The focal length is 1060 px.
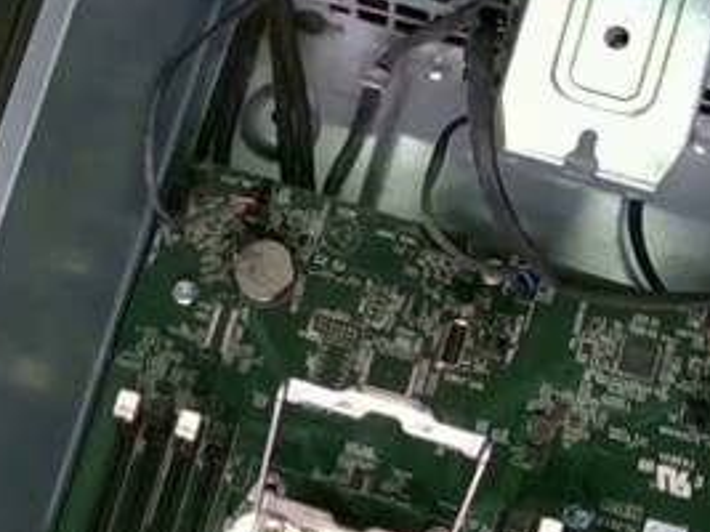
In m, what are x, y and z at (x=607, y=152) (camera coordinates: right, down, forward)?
(0.062, -0.028, 0.268)

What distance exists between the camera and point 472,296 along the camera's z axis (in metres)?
0.345

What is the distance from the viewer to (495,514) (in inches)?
13.21

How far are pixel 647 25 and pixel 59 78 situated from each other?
0.148m

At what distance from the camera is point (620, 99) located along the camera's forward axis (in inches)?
10.61

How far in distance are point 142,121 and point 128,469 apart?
113mm

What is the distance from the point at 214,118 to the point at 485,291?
112 millimetres

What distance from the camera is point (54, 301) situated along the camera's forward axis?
26.6 centimetres

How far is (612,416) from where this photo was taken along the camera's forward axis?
0.340 meters

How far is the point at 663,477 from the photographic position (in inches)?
13.27

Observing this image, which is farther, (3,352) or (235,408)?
(235,408)

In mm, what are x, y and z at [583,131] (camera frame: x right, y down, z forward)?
(57, -33, 268)

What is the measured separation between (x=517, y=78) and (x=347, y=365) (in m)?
0.117

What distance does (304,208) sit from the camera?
1.150 ft

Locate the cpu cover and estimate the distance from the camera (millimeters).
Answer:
(362, 482), 338 millimeters

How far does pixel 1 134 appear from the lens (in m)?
0.202

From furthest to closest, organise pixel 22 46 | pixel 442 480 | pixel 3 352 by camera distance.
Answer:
pixel 442 480 → pixel 3 352 → pixel 22 46

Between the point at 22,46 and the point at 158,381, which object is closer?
the point at 22,46
